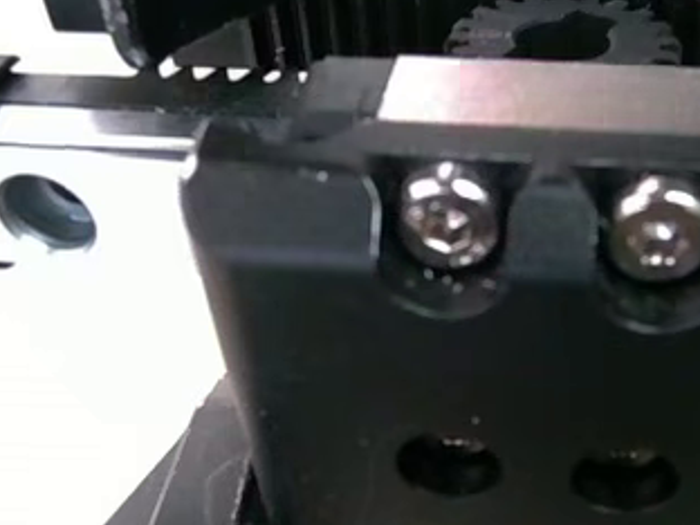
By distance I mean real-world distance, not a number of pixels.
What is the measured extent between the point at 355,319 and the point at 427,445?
1.3 centimetres

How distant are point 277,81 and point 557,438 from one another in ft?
0.106

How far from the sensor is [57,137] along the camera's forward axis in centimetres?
6.4

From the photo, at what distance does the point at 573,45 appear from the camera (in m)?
0.067

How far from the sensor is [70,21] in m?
0.071

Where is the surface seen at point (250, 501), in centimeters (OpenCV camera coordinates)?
(-0.7, 1.8, 6.6)

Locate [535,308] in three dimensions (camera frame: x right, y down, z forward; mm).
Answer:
(11, 3, 50)

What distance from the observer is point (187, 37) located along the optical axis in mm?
71

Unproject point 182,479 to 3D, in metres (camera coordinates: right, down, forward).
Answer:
(-0.012, 0.016, 0.067)

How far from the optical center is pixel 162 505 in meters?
0.065

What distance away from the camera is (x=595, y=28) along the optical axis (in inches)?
2.59

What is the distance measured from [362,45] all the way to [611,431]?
38 millimetres

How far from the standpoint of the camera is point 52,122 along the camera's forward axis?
0.065 m

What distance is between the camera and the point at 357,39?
0.074 metres

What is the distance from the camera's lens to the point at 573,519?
2.29 inches
